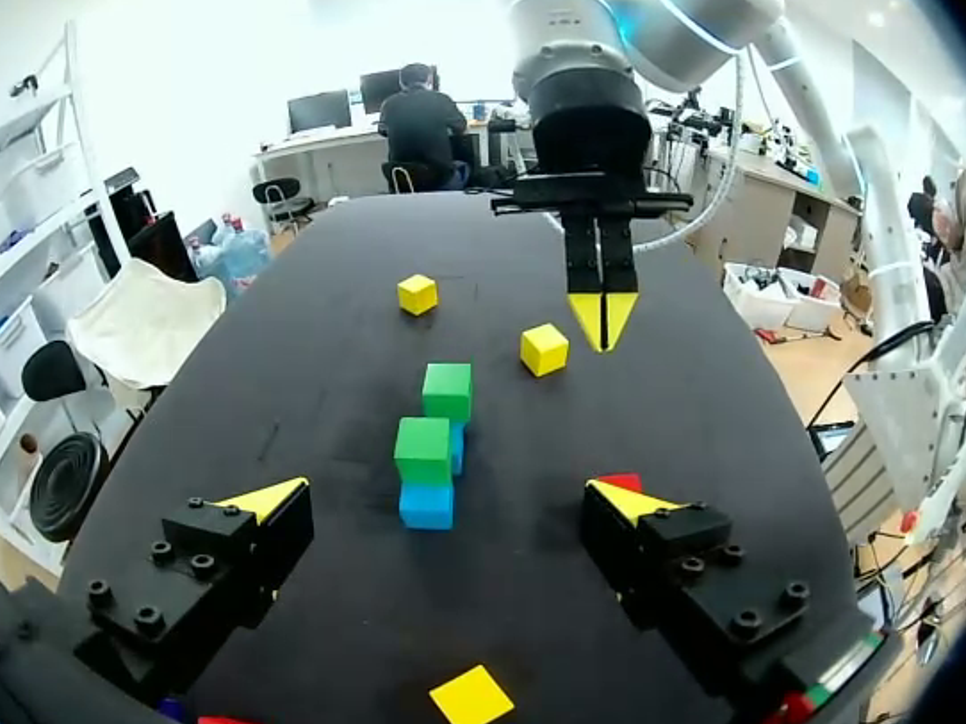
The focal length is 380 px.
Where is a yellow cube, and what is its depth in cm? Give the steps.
Pixel: (544, 350)
Opposite edges: (535, 328), (553, 369)
Size in pixels = √((553 - 535)² + (369 - 328)²) = 45 px
True size ≈ 3.9 cm
Distance = focal length · true size / size in pixels = 380 · 3.9 / 45 = 32.9 cm
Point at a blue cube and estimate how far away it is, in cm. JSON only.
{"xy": [425, 501], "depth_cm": 21.2}
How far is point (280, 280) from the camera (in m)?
0.513
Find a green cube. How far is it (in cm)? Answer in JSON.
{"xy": [421, 455], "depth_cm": 20.6}
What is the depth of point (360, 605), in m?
0.188
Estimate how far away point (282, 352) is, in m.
0.382
